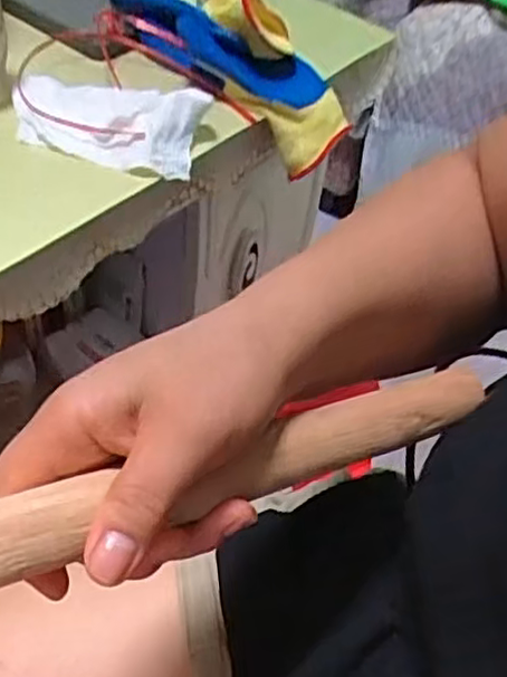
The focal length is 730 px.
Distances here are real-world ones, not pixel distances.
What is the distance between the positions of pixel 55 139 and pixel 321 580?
0.45 m

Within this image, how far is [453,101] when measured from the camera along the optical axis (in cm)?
117.1

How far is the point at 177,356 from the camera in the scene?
257mm

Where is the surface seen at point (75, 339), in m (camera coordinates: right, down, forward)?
(-0.224, 0.005, 0.917)

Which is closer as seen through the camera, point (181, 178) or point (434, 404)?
point (434, 404)

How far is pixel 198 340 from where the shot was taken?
268mm

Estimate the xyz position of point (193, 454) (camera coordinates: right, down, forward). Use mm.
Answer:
(-20, 39, 237)

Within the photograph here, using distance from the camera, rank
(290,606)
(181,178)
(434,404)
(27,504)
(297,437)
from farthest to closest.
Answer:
(181,178), (290,606), (434,404), (297,437), (27,504)

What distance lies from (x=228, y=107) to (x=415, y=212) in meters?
0.40

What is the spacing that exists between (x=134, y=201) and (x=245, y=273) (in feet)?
0.93

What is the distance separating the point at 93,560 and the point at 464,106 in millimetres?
1079

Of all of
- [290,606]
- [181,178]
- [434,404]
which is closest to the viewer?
[434,404]

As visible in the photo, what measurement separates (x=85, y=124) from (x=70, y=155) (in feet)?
0.09

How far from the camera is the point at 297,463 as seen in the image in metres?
0.29

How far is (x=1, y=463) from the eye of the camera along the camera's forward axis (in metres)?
0.25

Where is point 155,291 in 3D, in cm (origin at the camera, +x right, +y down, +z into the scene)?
(-13.0, -5.5, 98.1)

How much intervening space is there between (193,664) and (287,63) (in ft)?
2.00

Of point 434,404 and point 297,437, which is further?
point 434,404

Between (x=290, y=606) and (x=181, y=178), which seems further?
(x=181, y=178)

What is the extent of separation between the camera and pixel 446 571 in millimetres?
296

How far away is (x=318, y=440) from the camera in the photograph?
0.981 feet

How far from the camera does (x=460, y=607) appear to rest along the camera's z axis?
287mm

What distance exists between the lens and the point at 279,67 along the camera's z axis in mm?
796
